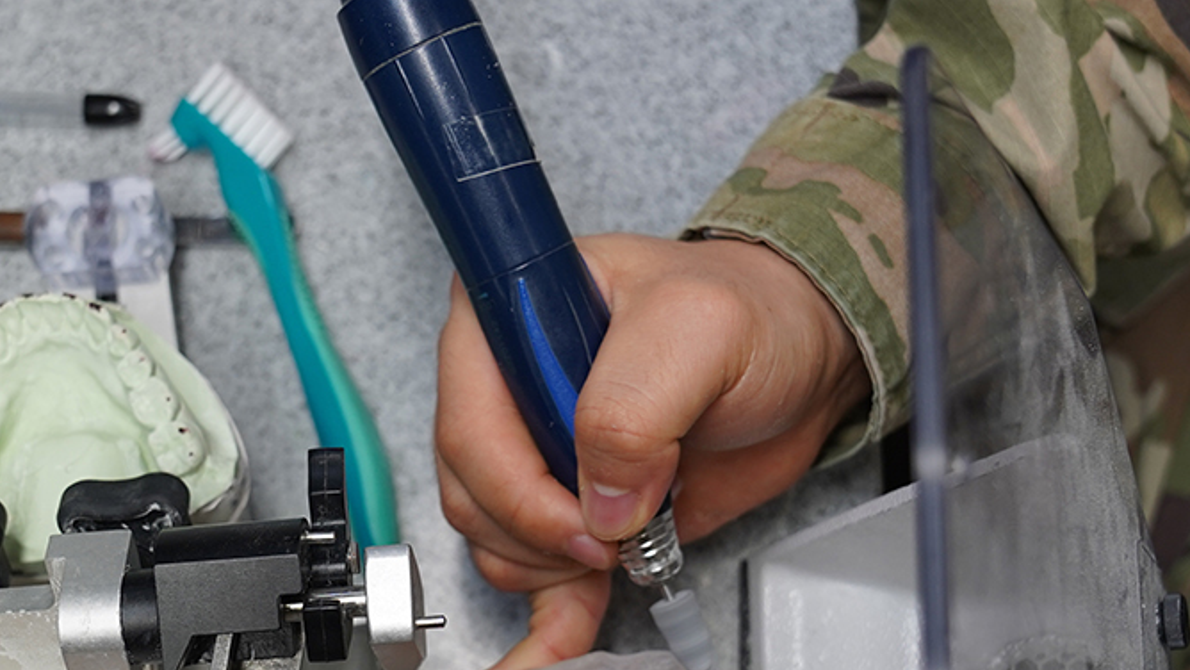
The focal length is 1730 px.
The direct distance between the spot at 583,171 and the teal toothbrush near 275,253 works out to 9.5 centimetres.
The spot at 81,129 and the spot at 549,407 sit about 18.6 centimetres from each other.
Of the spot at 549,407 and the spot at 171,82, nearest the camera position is the spot at 549,407.
